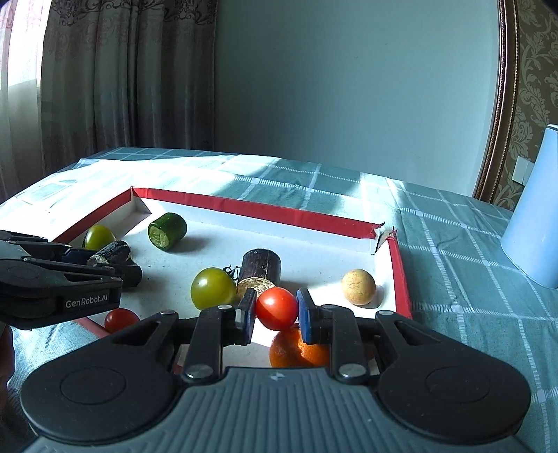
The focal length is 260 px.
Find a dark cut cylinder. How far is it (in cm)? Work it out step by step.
Pixel: (260, 263)
Edges: (241, 265), (280, 268)
Span in pixels = √((280 - 241)² + (268 - 265)²) = 39 px
Physical span ≈ 3.0 cm
Depth = focal length · physical span / span in pixels = 260 · 3.0 / 39 = 20.0 cm
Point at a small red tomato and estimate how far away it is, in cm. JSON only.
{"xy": [276, 305], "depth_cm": 12.2}
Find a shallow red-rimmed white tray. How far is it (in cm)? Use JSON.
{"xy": [318, 247], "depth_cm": 27.5}
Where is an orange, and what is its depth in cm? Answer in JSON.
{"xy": [289, 351], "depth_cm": 11.1}
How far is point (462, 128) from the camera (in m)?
0.72
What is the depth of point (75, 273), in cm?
11.3
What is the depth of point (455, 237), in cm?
32.4
